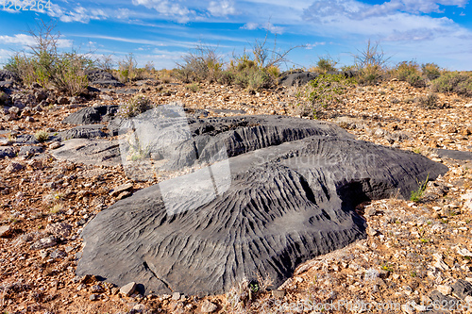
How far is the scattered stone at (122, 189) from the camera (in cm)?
389.5
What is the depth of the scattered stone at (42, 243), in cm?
276.5
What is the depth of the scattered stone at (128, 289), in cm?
208.6
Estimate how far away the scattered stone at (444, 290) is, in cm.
206.3
